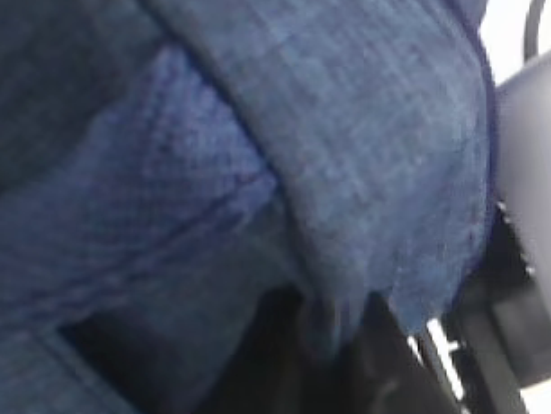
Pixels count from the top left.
**does the spot at 334,222 exceed 20 cm in distance from the camera
(yes/no)**
no

**Estimate depth: the spot at 213,407. Tell me briefly.**
Measured from the camera, the spot at 213,407 is 9.0 cm away.

**How much distance separates the camera from the spot at 234,81? Tell me briefly.**
The spot at 234,81 lies at roughly 9.6 cm from the camera.

